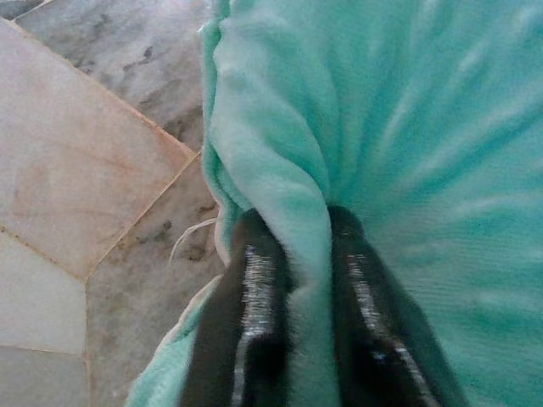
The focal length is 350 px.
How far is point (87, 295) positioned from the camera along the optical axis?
0.394 m

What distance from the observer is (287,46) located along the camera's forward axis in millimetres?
103

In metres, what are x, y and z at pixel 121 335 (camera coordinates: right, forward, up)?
(-0.172, 0.387, -0.147)

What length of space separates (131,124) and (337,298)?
1.558 feet

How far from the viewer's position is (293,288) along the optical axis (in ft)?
0.216

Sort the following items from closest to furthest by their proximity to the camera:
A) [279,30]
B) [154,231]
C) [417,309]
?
[417,309]
[279,30]
[154,231]

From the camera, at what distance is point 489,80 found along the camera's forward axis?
0.354ft

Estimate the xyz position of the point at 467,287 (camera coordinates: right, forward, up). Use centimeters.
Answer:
(4.8, 8.6, -2.1)

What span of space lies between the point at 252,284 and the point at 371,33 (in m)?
0.090

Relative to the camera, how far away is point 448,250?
0.093 meters

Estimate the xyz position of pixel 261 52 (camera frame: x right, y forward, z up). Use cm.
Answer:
(-0.4, 10.1, 4.4)

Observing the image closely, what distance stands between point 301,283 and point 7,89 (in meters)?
0.545

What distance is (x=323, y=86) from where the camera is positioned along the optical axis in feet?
0.345

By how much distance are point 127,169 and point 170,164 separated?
54 millimetres

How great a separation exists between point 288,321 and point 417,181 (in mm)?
68

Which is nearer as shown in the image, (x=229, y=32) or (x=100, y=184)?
(x=229, y=32)

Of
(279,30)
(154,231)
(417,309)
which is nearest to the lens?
(417,309)

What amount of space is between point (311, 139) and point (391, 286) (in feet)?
0.156

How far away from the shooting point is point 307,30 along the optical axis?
106 millimetres

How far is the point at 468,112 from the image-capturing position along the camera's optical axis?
0.352 ft

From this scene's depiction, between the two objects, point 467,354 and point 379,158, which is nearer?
point 467,354

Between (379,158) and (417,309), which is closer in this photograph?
(417,309)

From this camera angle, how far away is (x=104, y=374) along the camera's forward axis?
372mm
